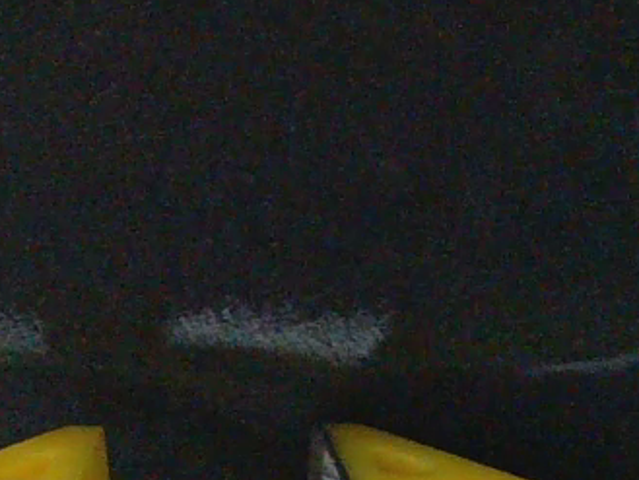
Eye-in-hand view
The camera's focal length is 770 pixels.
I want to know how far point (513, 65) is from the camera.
I'd estimate 78 millimeters.
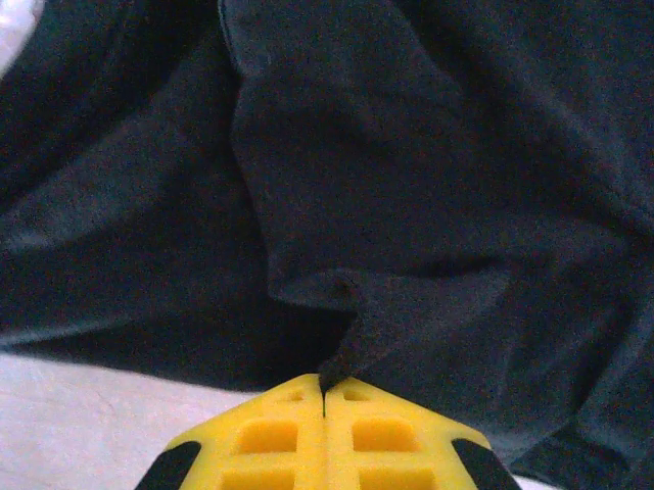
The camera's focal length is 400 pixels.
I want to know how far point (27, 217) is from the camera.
I'd estimate 116 millimeters.
